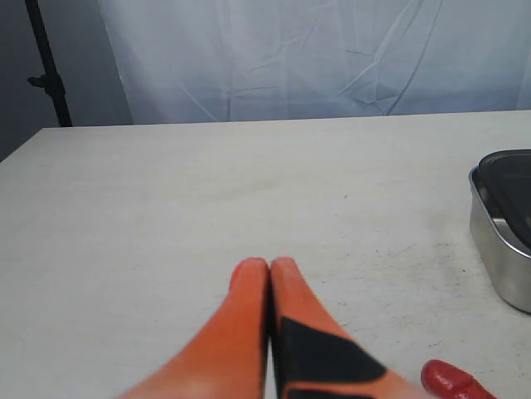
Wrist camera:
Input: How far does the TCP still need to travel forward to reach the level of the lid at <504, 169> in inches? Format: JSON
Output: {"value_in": 9.6}
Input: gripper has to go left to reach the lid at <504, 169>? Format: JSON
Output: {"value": false}
